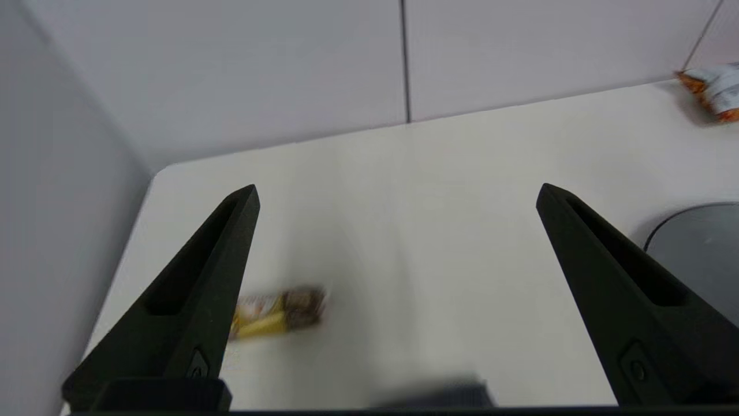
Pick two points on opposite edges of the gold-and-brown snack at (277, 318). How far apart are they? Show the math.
Real size ≈ 3.7 cm
Edge pixels: (273, 295), (280, 333)
Size in the image = sqrt((280 - 273)^2 + (333 - 295)^2) = 39 px
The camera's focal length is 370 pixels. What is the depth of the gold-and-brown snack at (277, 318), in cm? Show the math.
Depth = focal length * real size / size in the image = 370 * 3.7 / 39 = 35.1 cm
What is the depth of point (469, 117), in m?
0.542
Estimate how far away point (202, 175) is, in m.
0.527
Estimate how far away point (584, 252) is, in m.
0.097
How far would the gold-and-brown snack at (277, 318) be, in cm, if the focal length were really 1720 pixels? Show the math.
Depth = focal length * real size / size in the image = 1720 * 3.7 / 39 = 163.2 cm
